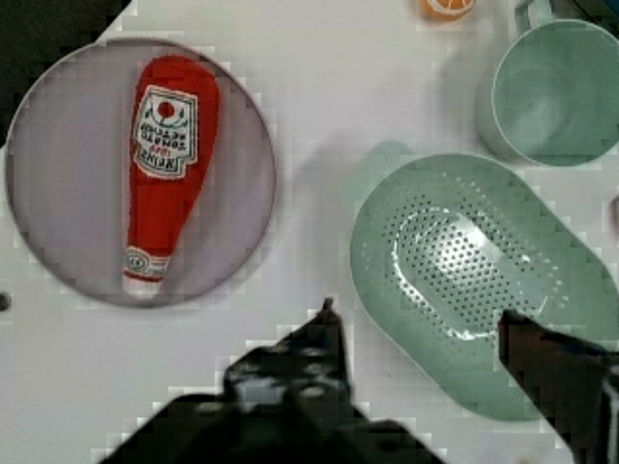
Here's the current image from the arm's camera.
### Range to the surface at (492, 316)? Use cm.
That's 56.2 cm.

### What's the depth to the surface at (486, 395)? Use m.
Roughly 0.531 m from the viewpoint.

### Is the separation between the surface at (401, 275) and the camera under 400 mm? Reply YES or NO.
NO

